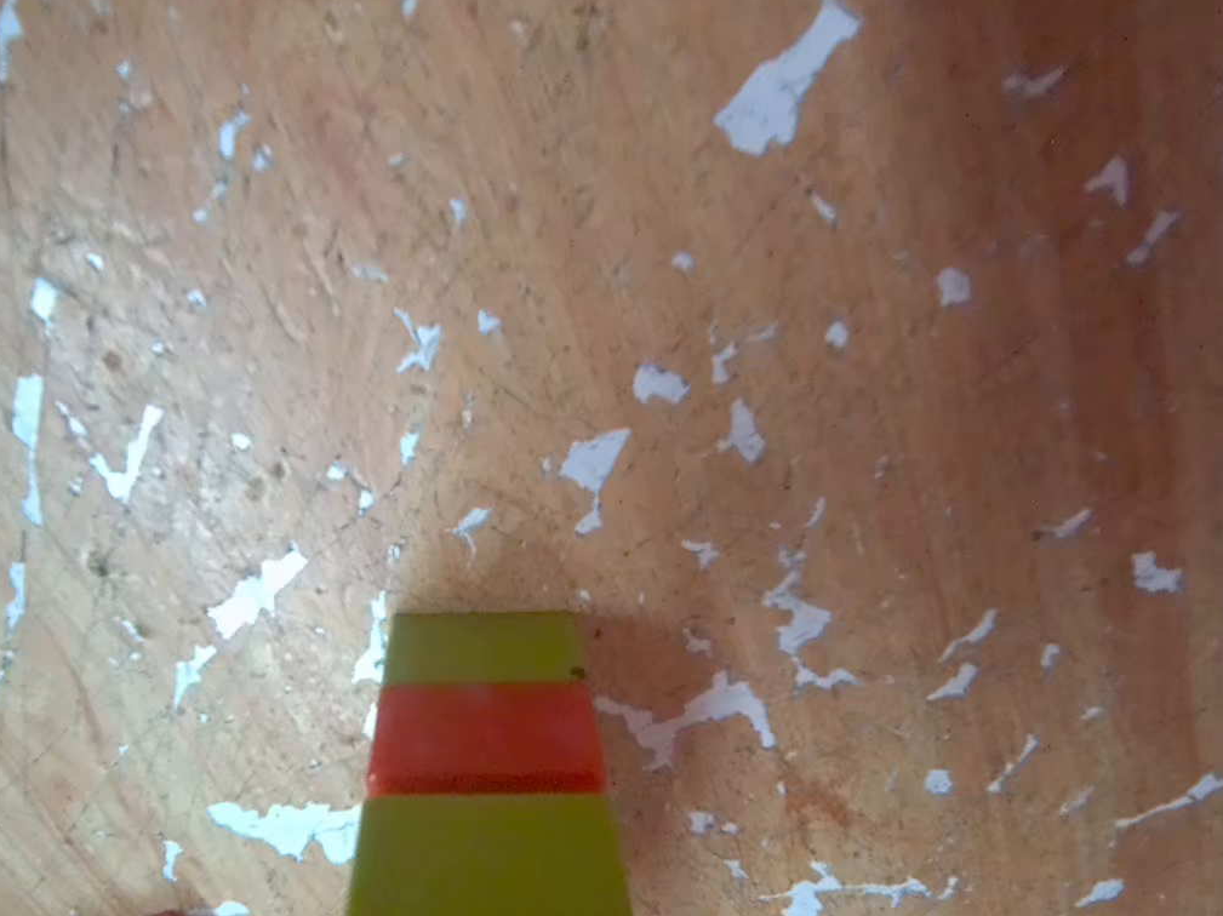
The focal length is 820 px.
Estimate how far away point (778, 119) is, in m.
0.108
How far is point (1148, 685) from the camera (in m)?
0.150
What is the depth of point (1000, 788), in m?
0.159
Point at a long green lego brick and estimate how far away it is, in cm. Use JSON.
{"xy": [439, 645], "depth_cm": 13.1}
